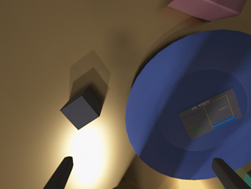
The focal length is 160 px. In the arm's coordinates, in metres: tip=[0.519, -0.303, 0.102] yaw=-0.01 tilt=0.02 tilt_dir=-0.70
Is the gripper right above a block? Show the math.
Block: at (82, 109)
Going straight down, the gripper lands at: (129, 83)
Offset right in the image: about -0.061 m
Offset up in the image: about -0.026 m
Image right, in the arm's axes = (cos(yaw), sin(yaw)) = (cos(-0.01), sin(-0.01)) = (1.000, -0.010)
Image up, in the arm's axes = (-sin(yaw), cos(yaw)) = (0.010, 1.000)
Move = offset right * image right + offset up * image up = -0.061 * (1.000, -0.010) + (-0.026) * (0.010, 1.000) = (-0.061, -0.025) m
Target = tip + move = (0.519, -0.303) + (-0.061, -0.025) = (0.458, -0.328) m
Distance to move = sqrt((-0.061)^2 + (-0.025)^2) = 0.066 m
Lined up (within 0.02 m)? 0.066 >= 0.02, so no
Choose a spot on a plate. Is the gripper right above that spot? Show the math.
Plate: at (183, 89)
Going straight down, the gripper lands at: (129, 83)
Offset right in the image: about 0.079 m
Offset up in the image: about -0.007 m
Image right, in the arm's axes = (cos(yaw), sin(yaw)) = (cos(-0.01), sin(-0.01)) = (1.000, -0.010)
Image up, in the arm's axes = (-sin(yaw), cos(yaw)) = (0.010, 1.000)
Move = offset right * image right + offset up * image up = 0.079 * (1.000, -0.010) + (-0.007) * (0.010, 1.000) = (0.079, -0.008) m
Target = tip + move = (0.519, -0.303) + (0.079, -0.008) = (0.598, -0.311) m
Distance to move = sqrt(0.079^2 + (-0.008)^2) = 0.079 m
Lined up (within 0.02 m)? 0.079 >= 0.02, so no
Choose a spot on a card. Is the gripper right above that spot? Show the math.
Card: at (211, 114)
Going straight down, the gripper lands at: (129, 83)
Offset right in the image: about 0.126 m
Offset up in the image: about -0.046 m
Image right, in the arm's axes = (cos(yaw), sin(yaw)) = (cos(-0.01), sin(-0.01)) = (1.000, -0.010)
Image up, in the arm's axes = (-sin(yaw), cos(yaw)) = (0.010, 1.000)
Move = offset right * image right + offset up * image up = 0.126 * (1.000, -0.010) + (-0.046) * (0.010, 1.000) = (0.126, -0.047) m
Target = tip + move = (0.519, -0.303) + (0.126, -0.047) = (0.645, -0.350) m
Distance to move = sqrt(0.126^2 + (-0.047)^2) = 0.134 m
Lined up (within 0.02 m)? 0.134 >= 0.02, so no
